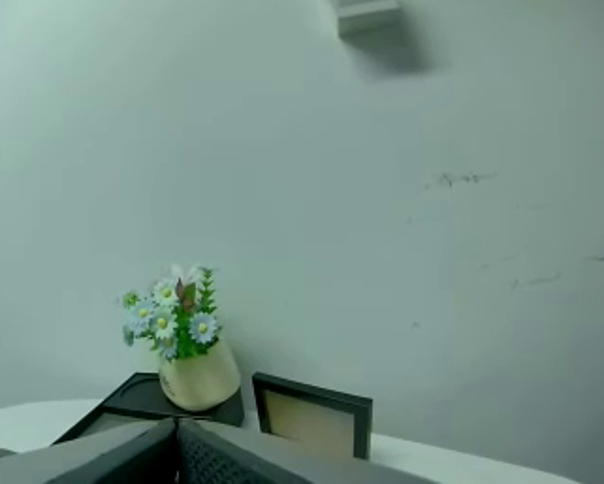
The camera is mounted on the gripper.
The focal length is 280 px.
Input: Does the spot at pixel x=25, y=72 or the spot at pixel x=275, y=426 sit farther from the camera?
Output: the spot at pixel x=25, y=72
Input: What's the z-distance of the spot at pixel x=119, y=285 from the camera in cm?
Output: 44.5 cm
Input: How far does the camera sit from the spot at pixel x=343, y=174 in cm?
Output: 41.1 cm
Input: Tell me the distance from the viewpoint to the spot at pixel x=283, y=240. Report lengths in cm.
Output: 42.2 cm
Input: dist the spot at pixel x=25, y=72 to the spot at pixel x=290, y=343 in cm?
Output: 83.6 cm
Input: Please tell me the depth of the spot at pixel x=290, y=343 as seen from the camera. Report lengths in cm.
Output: 43.3 cm
